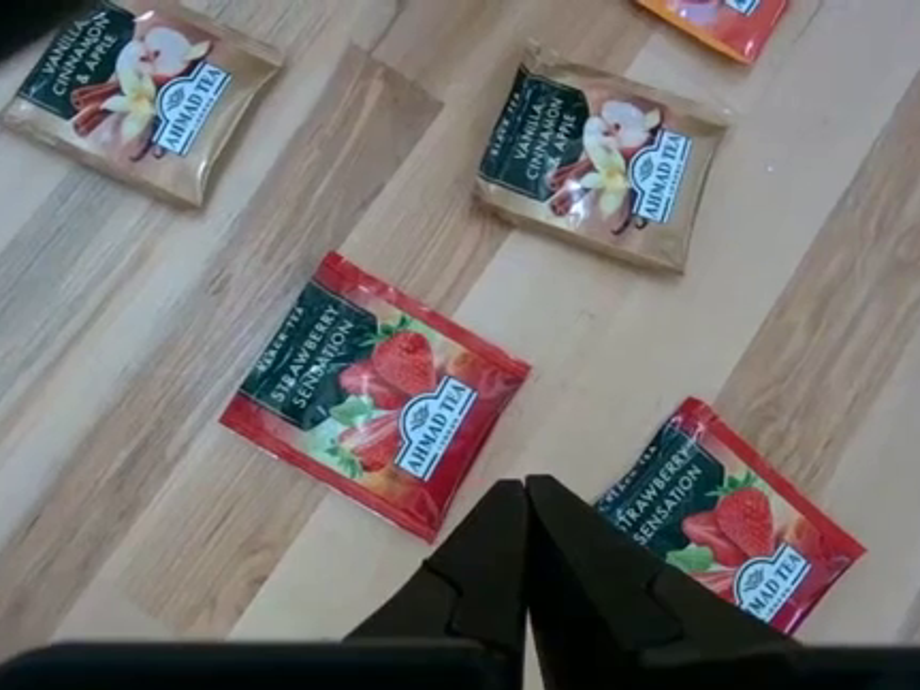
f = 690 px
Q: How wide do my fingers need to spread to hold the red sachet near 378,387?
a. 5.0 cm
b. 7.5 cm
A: b
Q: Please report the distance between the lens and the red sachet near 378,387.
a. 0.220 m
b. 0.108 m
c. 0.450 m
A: a
